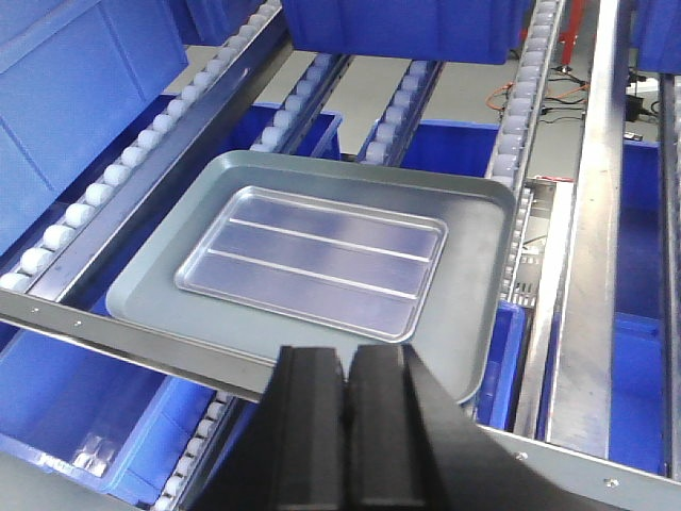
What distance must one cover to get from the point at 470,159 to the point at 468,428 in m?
1.13

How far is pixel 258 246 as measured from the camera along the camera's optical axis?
0.50 meters

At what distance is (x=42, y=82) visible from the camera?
539 mm

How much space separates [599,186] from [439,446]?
0.44m

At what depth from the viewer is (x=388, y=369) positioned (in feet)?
0.34

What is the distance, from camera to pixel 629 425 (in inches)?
32.21

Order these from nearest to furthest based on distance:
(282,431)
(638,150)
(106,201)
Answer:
(282,431) → (106,201) → (638,150)

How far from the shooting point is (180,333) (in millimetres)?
431

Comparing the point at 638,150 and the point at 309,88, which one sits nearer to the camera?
the point at 309,88

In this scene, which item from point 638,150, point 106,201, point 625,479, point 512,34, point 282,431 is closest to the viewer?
point 282,431

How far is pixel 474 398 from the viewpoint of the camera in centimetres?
36.9

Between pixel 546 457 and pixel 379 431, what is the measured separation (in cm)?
26.2

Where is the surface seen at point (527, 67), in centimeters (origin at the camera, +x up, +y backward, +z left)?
(20.7, -64.9, -22.7)

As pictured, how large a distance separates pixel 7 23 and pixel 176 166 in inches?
7.93

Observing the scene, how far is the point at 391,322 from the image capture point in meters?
0.42

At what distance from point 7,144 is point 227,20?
15.01 inches

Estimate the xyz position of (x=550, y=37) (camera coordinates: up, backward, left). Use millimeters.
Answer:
(259, -691, -272)

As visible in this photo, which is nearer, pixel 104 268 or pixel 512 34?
pixel 104 268

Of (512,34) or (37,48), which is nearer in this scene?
(37,48)

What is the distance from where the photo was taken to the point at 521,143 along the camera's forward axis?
22.02 inches

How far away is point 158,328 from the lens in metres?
0.44

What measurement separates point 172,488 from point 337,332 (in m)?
0.66

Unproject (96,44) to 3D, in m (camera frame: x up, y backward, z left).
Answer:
(0.216, -0.594, 0.275)
